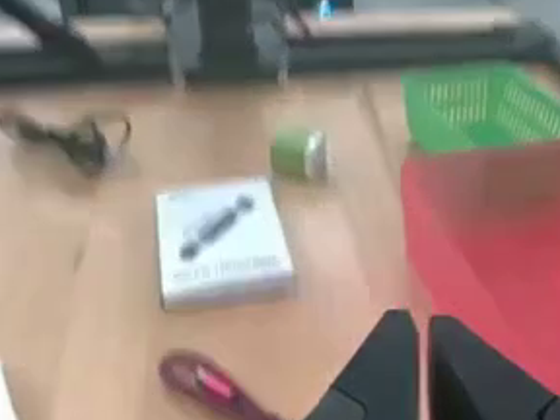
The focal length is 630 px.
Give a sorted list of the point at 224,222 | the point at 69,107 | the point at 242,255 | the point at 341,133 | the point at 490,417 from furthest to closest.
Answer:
the point at 69,107 → the point at 341,133 → the point at 224,222 → the point at 242,255 → the point at 490,417

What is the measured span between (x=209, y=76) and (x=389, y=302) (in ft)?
1.233

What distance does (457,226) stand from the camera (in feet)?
1.492

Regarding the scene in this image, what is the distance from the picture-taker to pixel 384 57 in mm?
706

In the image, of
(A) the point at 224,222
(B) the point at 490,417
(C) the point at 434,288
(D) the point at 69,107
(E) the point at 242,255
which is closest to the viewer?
(B) the point at 490,417

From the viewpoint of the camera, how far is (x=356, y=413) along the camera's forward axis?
0.068 metres

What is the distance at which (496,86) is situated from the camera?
0.584m

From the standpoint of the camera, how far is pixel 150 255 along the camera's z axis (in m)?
0.455

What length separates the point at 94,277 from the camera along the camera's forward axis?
439mm

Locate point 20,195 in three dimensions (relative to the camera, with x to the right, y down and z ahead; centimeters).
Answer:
(-19.8, -1.0, 52.2)

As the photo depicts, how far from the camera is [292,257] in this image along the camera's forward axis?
0.448 meters

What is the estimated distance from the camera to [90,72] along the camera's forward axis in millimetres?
686

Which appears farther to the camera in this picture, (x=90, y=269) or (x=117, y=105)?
(x=117, y=105)

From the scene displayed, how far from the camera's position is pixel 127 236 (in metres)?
0.475

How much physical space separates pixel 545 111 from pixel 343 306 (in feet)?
0.900

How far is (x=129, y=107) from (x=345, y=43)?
25.3cm

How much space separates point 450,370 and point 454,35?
29.14 inches

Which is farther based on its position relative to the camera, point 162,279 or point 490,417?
point 162,279

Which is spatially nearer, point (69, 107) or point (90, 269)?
point (90, 269)

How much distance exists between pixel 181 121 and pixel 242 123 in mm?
56

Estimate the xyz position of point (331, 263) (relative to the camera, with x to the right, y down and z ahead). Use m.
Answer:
(0.037, 0.037, 0.440)

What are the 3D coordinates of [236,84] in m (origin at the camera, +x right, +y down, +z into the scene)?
(-0.043, -0.130, 0.682)

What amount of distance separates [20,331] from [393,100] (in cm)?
41.1
